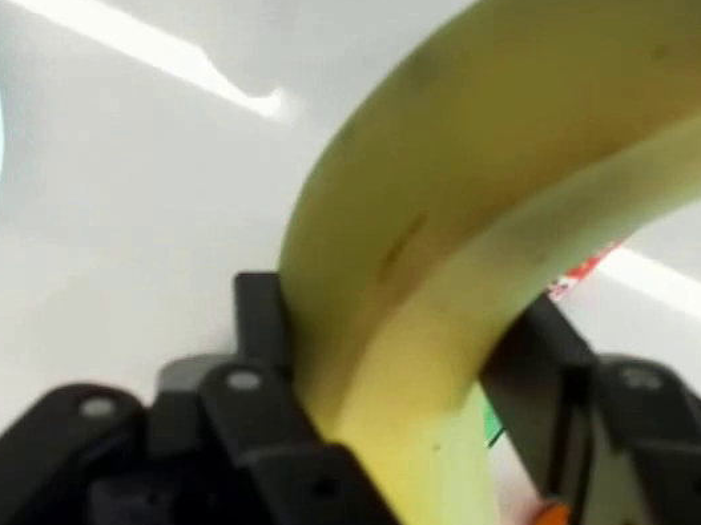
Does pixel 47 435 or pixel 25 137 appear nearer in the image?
pixel 47 435

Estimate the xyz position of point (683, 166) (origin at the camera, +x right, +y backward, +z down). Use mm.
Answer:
(37, -117, -11)

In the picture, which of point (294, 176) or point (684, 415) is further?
point (294, 176)

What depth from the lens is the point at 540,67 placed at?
119 mm

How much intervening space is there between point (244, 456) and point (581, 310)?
25.5 cm

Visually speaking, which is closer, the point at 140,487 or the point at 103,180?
the point at 140,487

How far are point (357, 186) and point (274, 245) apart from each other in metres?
0.16

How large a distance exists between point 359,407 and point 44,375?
0.627 feet

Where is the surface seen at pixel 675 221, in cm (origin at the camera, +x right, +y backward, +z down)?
(10.1, -33.0, -1.3)

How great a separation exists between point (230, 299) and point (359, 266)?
176 mm

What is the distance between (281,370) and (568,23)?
0.06 m

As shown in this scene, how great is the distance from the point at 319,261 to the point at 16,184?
0.495 feet

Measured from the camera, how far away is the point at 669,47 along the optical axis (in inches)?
4.40

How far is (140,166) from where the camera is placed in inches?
10.54

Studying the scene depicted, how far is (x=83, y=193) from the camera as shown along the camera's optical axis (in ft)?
0.88

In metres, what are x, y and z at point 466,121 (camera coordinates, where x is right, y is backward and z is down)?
(0.014, -0.124, -0.018)

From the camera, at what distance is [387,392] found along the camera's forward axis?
14.5 centimetres

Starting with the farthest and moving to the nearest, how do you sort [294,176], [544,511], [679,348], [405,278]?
[544,511], [679,348], [294,176], [405,278]

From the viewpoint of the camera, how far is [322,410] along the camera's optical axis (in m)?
0.15

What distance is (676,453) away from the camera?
11.1 centimetres

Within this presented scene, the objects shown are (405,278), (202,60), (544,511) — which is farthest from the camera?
(544,511)

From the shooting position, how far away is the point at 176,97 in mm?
258

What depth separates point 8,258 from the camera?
27.5 centimetres
